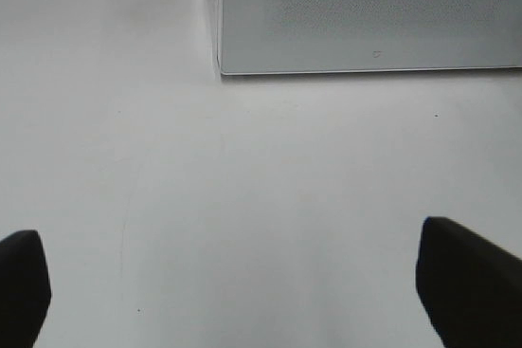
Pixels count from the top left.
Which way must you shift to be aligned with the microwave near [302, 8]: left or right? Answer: That's right.
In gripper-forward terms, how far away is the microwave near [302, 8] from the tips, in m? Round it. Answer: It's 0.39 metres.
